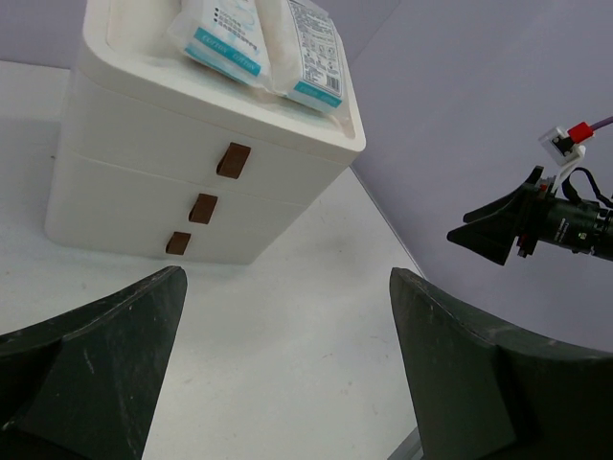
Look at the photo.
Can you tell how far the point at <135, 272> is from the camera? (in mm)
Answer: 450 mm
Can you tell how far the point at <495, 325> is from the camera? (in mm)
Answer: 88 mm
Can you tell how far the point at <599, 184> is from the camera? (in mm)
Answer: 617 mm
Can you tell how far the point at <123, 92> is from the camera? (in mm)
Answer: 274 mm
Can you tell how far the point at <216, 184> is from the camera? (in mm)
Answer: 380 mm
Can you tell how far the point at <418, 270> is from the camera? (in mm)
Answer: 809 mm
